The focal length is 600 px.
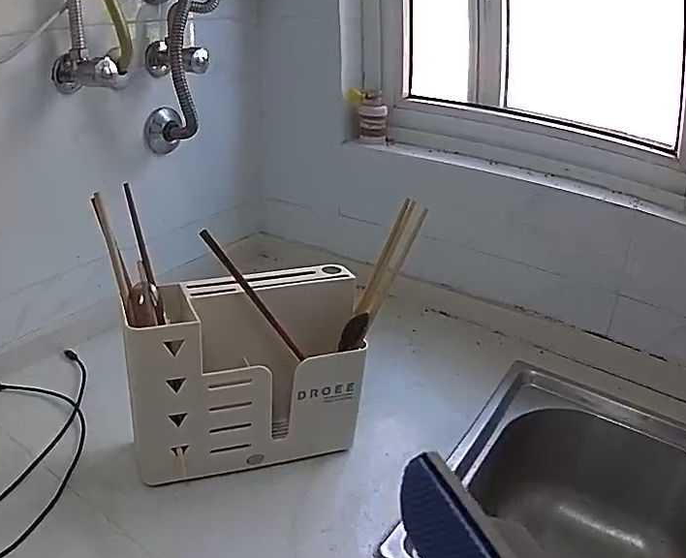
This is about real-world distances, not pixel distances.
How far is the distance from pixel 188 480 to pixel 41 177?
384mm

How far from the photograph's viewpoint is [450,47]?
85.6 cm

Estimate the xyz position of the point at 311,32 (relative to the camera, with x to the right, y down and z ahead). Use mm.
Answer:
(-30, -367, 844)

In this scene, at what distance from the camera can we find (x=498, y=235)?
0.81 meters

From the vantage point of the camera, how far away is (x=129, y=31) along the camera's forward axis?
62.1 cm

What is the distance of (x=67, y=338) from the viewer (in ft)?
2.30

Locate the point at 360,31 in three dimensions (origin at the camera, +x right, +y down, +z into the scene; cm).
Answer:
(4.5, -37.3, 86.1)

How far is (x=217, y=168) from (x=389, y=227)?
0.28 metres

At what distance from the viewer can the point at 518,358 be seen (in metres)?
0.77

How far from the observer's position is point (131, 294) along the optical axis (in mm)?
490

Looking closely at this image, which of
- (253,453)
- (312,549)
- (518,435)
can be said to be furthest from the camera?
(518,435)

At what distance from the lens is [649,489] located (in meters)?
0.65

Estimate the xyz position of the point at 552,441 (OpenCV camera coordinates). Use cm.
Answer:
(27.2, 19.2, 69.6)

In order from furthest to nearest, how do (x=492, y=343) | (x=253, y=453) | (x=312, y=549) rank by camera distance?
(x=492, y=343)
(x=253, y=453)
(x=312, y=549)

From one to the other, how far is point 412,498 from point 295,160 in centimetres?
86.3

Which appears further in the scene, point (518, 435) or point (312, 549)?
point (518, 435)

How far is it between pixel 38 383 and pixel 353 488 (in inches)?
15.16

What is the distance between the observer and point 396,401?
26.31 inches

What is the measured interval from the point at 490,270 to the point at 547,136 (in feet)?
0.68

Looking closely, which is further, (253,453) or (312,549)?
(253,453)

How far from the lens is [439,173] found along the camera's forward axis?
824mm

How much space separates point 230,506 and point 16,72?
503 mm

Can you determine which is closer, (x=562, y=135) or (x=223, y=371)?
(x=223, y=371)
